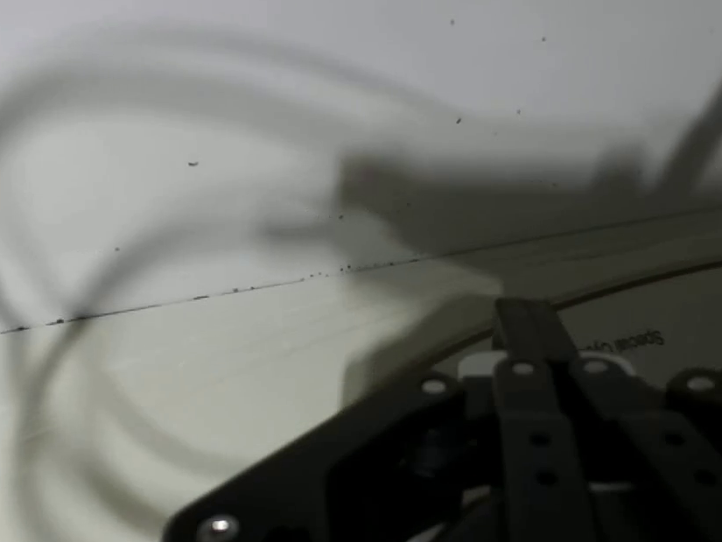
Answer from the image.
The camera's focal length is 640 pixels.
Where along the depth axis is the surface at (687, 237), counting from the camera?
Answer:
265 mm or so.
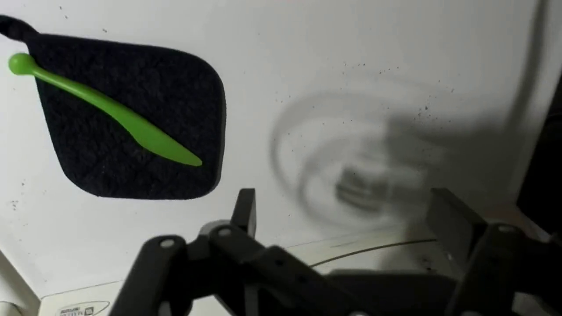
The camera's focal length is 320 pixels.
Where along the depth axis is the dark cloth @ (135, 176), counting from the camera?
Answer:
338 mm or so.
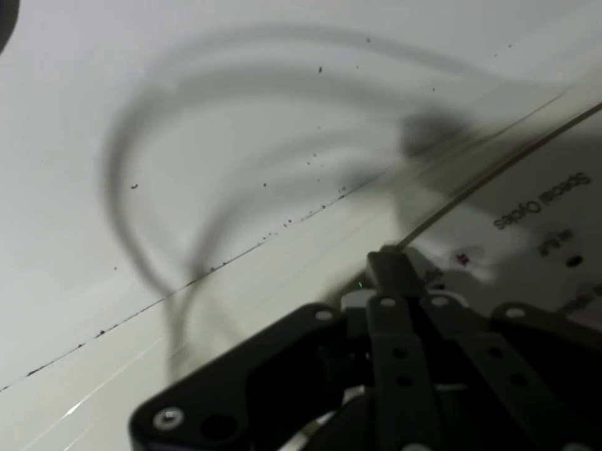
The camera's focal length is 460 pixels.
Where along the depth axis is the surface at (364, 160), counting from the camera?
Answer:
203 mm or so.
